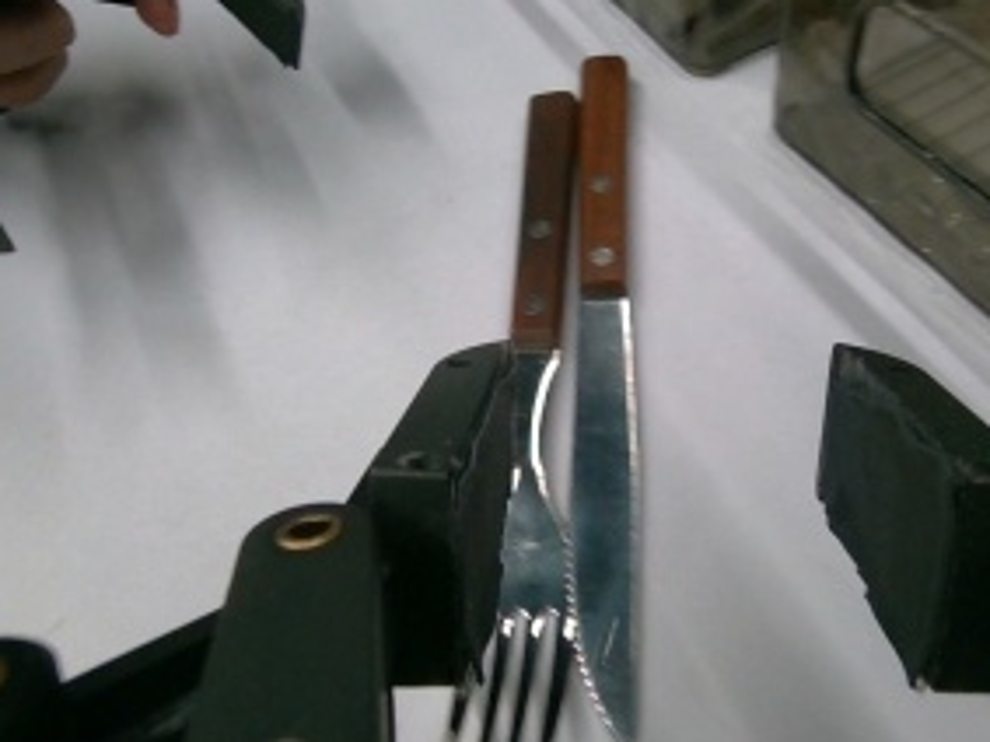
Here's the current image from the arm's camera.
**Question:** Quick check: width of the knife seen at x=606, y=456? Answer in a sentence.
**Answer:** The true width of the knife seen at x=606, y=456 is 0.6 in.

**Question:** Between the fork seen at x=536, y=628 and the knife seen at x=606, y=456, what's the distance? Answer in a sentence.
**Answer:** A string stretched from the fork seen at x=536, y=628 to the knife seen at x=606, y=456 would measure 1.6 in.

